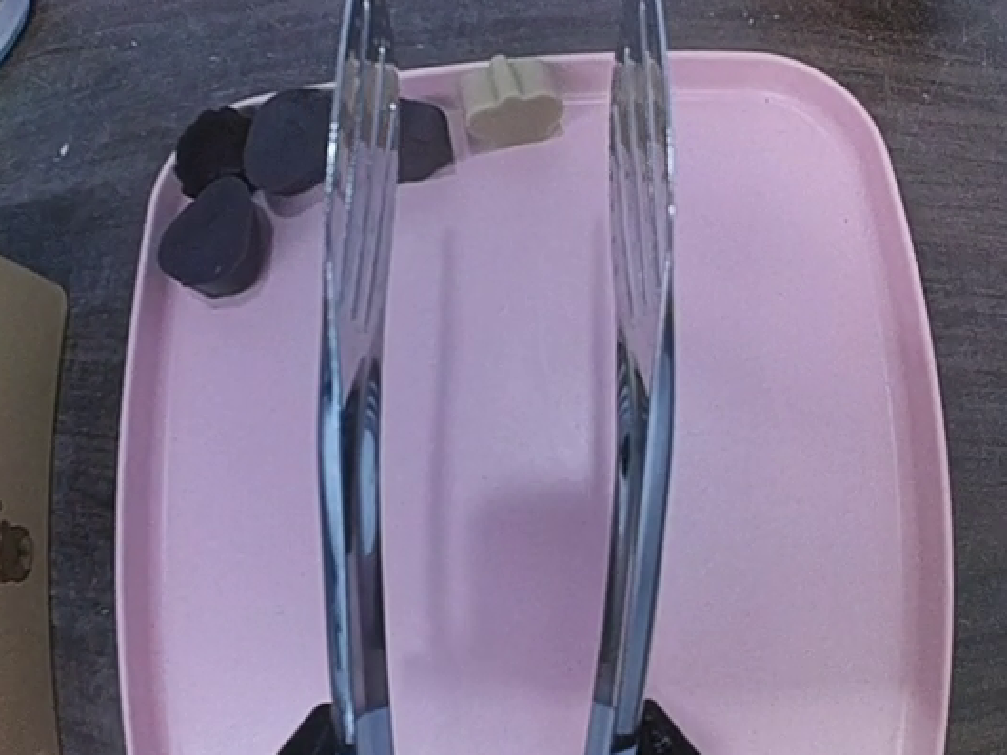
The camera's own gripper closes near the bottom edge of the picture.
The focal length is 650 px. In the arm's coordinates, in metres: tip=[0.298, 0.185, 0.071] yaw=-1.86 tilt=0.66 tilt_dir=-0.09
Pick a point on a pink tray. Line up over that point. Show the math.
Pink tray: pixel (771, 508)
Going straight down, the gripper lands at: (523, 663)
Gap right in the image ~ 0.063 m
Gap up in the image ~ 0.036 m
Image right, in the arm's axes = (cos(yaw), sin(yaw)) = (cos(-1.86), sin(-1.86)) = (-0.285, -0.958)
Image up, in the arm's axes = (-sin(yaw), cos(yaw)) = (0.958, -0.285)
Move = gap right * image right + gap up * image up = 0.063 * (-0.285, -0.958) + 0.036 * (0.958, -0.285) = (0.017, -0.071) m
New position = tip + move = (0.298, 0.185) + (0.017, -0.071) = (0.315, 0.114) m
Length of the move = sqrt(0.017**2 + (-0.071)**2) = 0.073 m
Already lined up (within 0.02 m)? 0.073 >= 0.02, so no
